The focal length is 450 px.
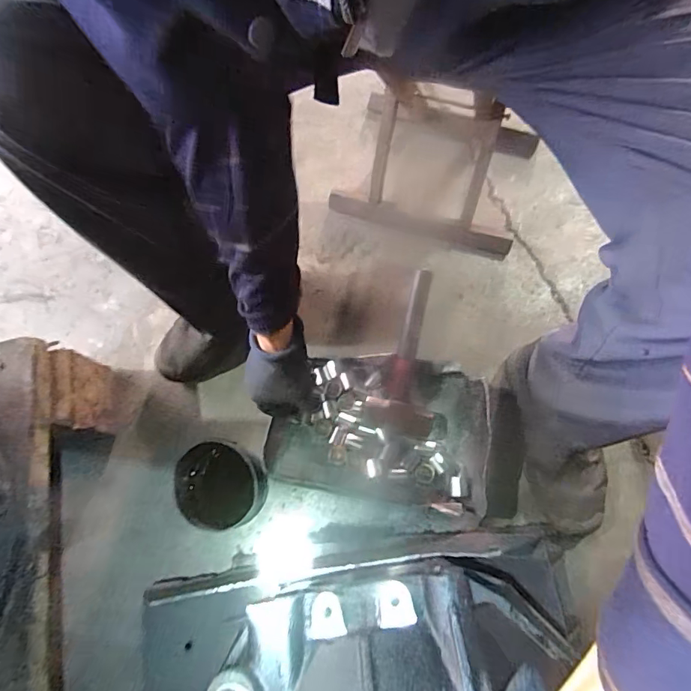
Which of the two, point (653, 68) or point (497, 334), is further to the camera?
point (497, 334)

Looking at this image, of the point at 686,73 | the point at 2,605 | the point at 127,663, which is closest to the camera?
the point at 686,73

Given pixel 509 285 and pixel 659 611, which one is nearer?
pixel 659 611

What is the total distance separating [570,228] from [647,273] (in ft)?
1.722

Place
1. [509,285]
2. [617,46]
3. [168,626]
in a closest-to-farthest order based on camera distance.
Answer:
[617,46]
[168,626]
[509,285]

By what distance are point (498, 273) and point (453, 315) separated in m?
0.111

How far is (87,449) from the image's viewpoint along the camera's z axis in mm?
691

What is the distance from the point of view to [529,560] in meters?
0.533

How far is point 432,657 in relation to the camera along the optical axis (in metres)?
0.298

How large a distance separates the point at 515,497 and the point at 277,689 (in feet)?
1.494

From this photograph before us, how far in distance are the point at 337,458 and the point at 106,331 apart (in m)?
0.448

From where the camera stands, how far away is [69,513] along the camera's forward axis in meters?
0.657

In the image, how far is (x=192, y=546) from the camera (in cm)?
64.9

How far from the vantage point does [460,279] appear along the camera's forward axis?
0.764 metres

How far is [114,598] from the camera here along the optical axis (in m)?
0.627

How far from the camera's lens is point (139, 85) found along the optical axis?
11.57 inches

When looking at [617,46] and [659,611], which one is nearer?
[659,611]

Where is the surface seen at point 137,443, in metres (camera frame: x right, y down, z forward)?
(-0.323, 0.152, 0.700)

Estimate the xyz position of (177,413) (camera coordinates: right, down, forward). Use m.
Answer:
(-0.267, 0.108, 0.717)

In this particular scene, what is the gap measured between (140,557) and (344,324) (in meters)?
0.460

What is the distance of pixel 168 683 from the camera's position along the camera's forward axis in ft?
1.653

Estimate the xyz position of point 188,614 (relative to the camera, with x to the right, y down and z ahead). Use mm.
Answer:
(-191, 328, 548)

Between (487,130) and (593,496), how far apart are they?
21.28 inches
